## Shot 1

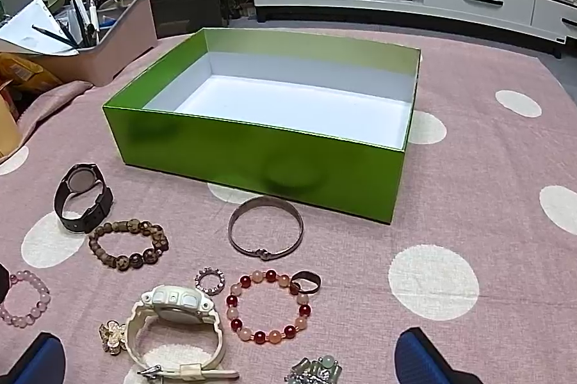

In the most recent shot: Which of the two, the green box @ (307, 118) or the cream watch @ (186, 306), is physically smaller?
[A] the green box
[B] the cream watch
[B] the cream watch
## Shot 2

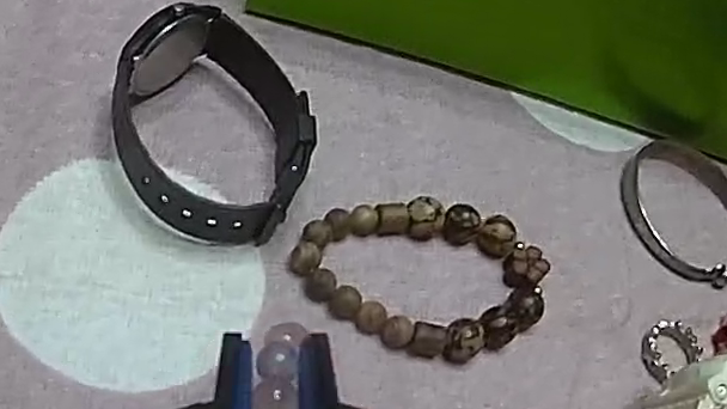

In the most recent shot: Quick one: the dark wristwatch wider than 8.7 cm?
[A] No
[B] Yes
[A] No
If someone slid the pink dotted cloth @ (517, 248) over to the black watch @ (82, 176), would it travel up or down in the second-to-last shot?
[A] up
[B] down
[A] up
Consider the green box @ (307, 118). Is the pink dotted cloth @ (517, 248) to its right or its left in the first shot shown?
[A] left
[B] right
[B] right
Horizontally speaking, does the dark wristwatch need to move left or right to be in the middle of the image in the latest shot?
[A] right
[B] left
[A] right
